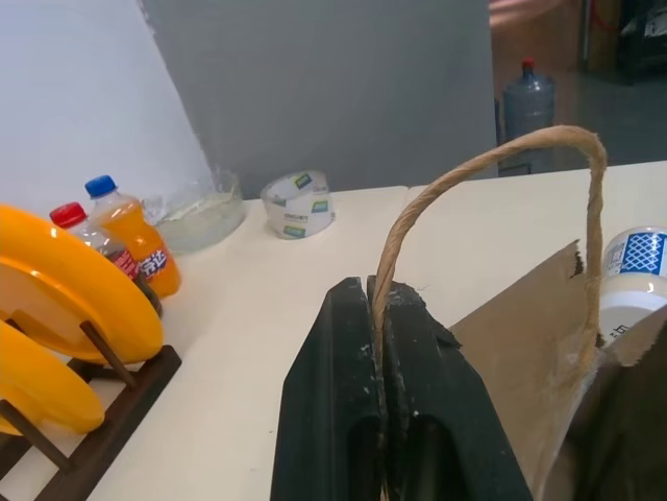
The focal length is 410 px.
### Is the point at (437,334) set back farther from the camera than the point at (115,444)? Reply YES or NO.
NO.

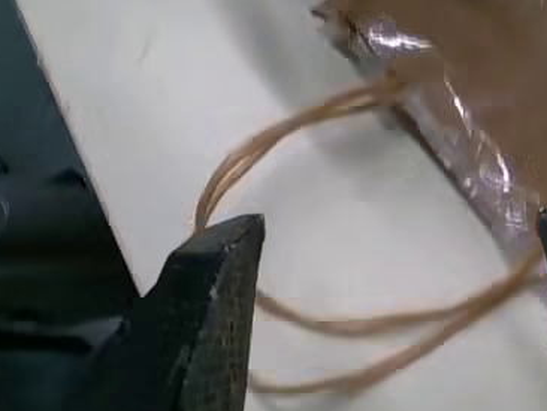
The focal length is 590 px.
### Is the point at (204,347) set back farther from the camera than the point at (374,230)? Reply YES or NO.
NO.

